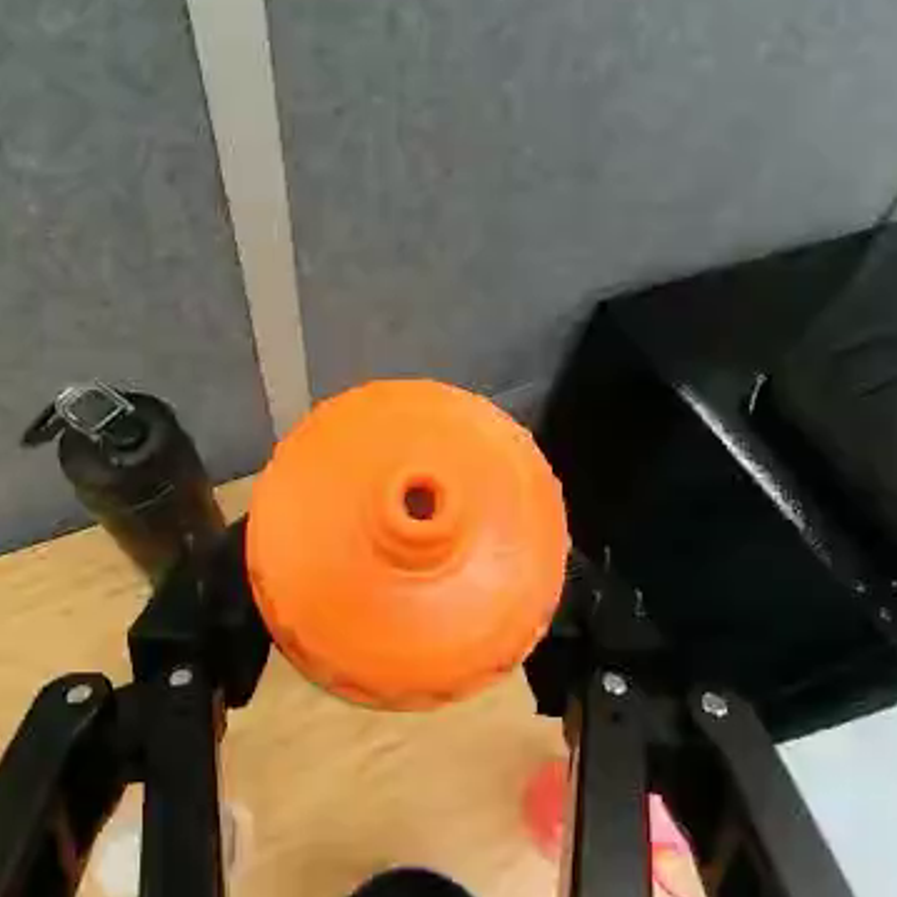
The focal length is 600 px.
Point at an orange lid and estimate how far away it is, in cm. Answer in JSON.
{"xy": [408, 520], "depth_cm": 10.3}
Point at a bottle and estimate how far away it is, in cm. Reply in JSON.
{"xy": [131, 463], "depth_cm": 32.7}
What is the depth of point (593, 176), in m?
0.51
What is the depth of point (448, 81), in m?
0.39
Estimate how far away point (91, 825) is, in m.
0.12
